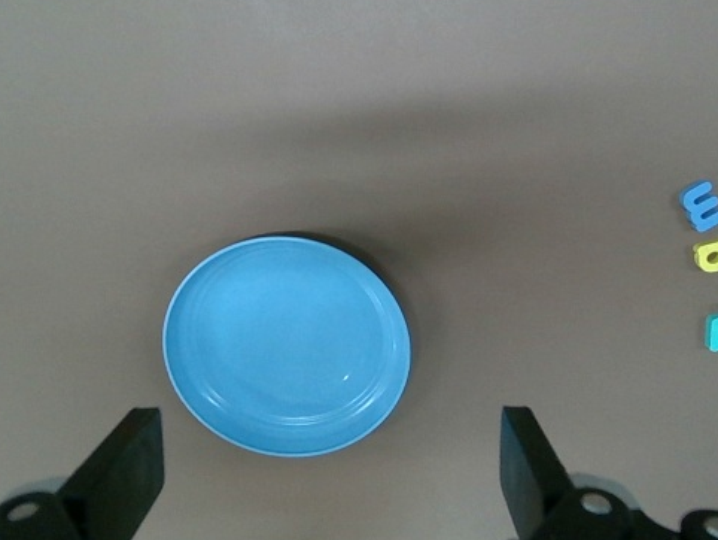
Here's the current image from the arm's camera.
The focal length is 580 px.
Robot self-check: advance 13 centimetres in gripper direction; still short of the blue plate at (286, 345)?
Yes
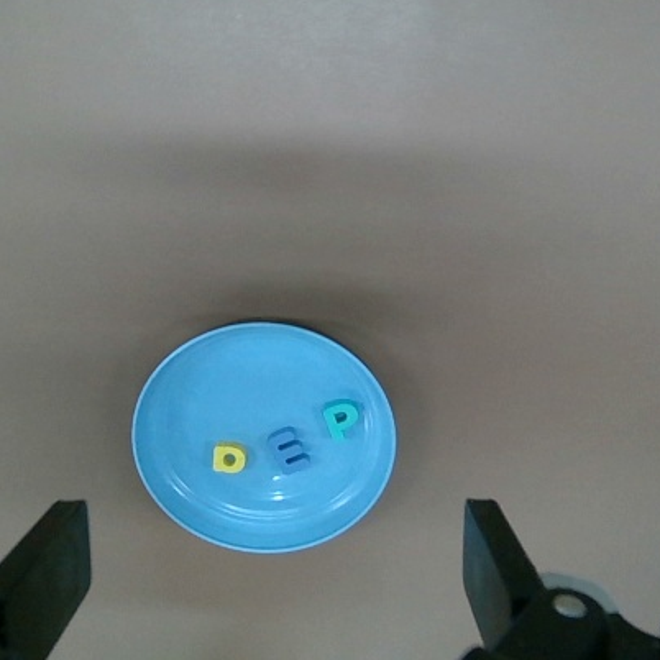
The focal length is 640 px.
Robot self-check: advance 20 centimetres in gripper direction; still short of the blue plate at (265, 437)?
Yes
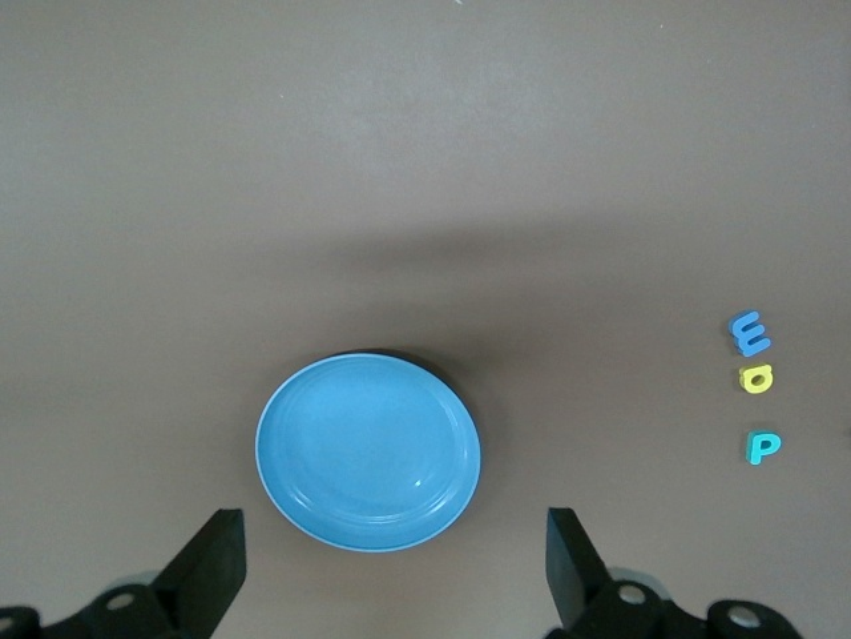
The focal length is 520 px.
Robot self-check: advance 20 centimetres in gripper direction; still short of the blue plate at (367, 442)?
Yes
